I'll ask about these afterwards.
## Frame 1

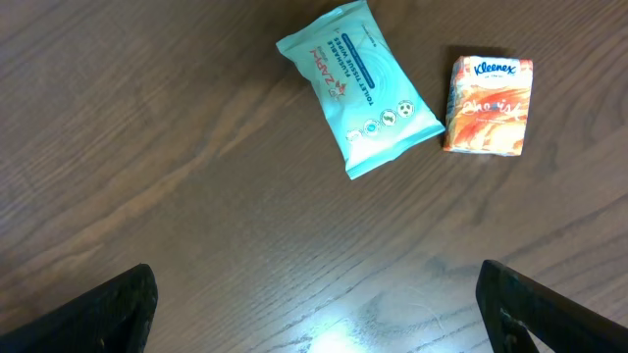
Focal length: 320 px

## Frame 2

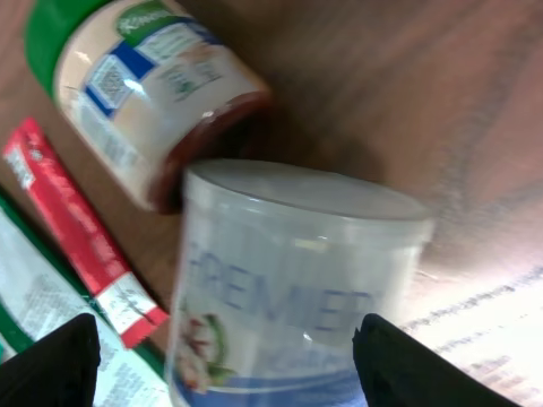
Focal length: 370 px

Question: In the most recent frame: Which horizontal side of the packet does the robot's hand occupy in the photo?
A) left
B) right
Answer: B)

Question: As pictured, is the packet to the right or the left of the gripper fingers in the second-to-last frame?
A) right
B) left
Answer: A)

